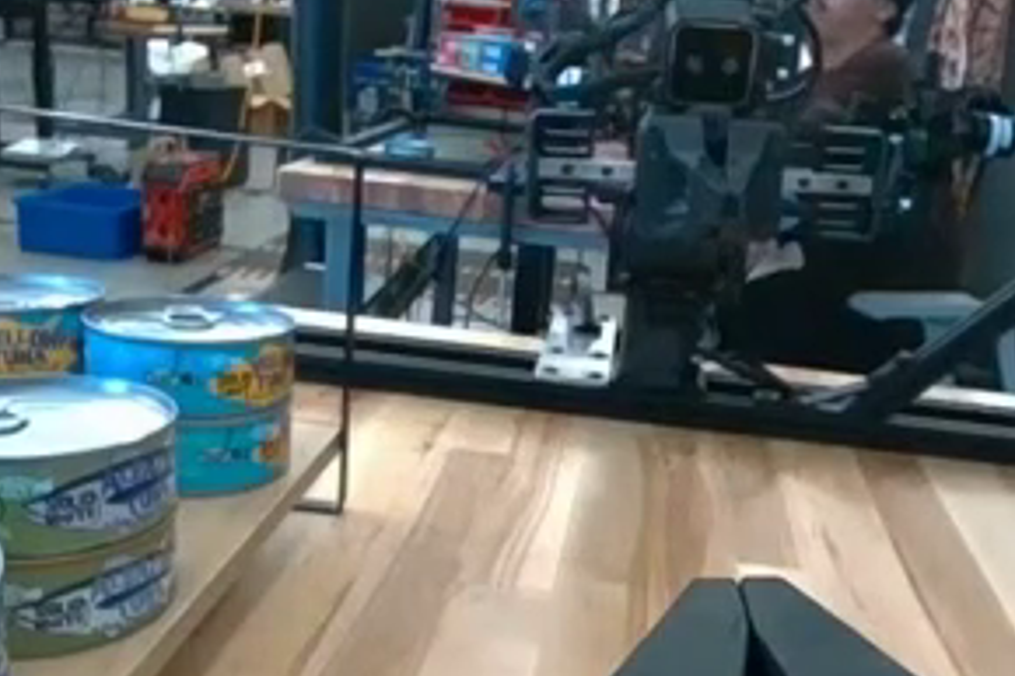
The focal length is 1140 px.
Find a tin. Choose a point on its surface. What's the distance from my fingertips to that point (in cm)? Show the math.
Where the fingertips would meet: at (749, 636), depth ≈ 11.0 cm
Tin: at (197, 345), depth ≈ 45.3 cm
Ahead = object depth − fingertip depth = 45.3 − 11.0 = 34.3 cm
Right of the fingertips ≈ -18.8 cm
Down from the fingertips ≈ -5.6 cm
Distance = √(ahead² + right² + down²) = √(34.3² + (-18.8)² + (-5.6)²) = 39.5 cm
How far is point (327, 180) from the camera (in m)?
1.70
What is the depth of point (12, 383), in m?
0.39
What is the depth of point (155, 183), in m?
4.24
